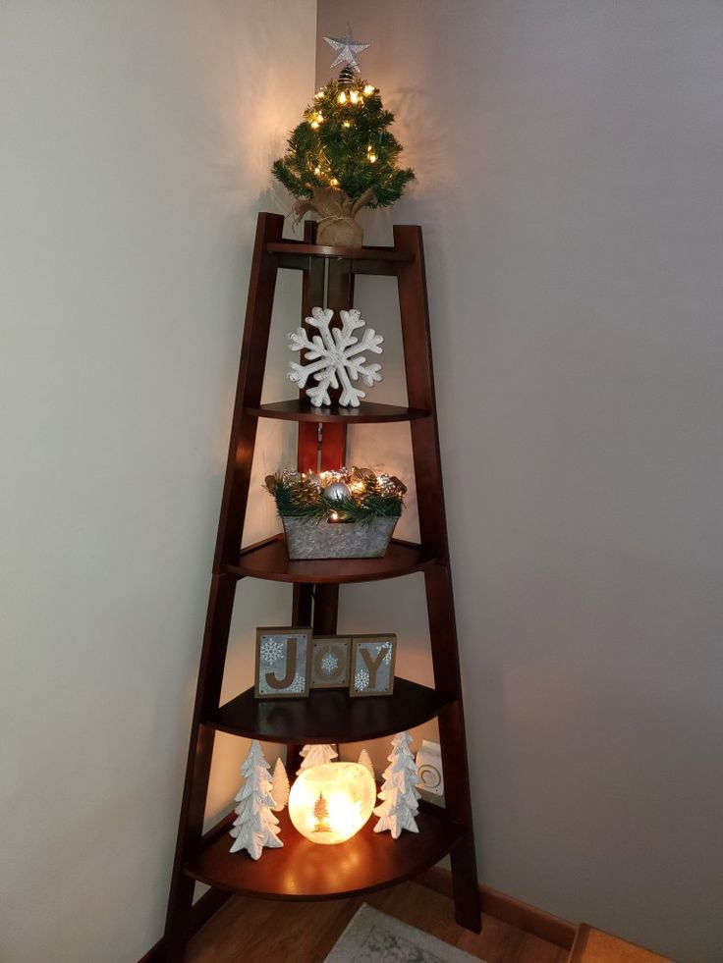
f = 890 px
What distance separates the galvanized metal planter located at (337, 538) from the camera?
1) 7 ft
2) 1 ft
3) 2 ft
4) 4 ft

1

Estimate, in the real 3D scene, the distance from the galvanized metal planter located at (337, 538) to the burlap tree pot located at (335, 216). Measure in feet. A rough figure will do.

2 ft

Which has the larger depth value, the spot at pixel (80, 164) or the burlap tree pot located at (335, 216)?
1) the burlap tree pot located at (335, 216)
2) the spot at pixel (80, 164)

1

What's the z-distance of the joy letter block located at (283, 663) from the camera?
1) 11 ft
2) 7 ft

2

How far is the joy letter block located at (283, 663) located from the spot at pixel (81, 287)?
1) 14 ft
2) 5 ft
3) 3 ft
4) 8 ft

3

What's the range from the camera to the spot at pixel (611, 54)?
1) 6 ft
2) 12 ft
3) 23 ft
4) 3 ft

1

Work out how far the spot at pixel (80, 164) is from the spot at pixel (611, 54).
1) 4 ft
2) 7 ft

1

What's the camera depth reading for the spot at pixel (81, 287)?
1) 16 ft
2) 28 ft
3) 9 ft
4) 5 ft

4

